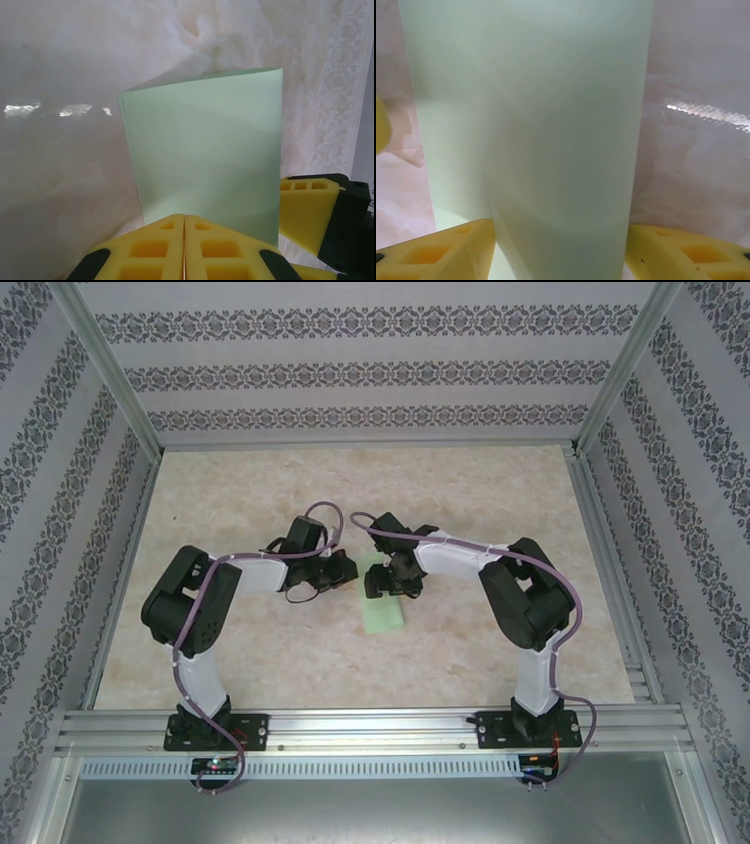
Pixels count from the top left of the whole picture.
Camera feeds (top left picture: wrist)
Operator: The green paper at pixel (205, 158) - up or down from the gripper's centerline in the wrist image?
Robot: up
Operator: Along the approach direction, how far is the green paper at pixel (205, 158) past the fingertips in cm? No need to be exact. Just the number.
Robot: 2
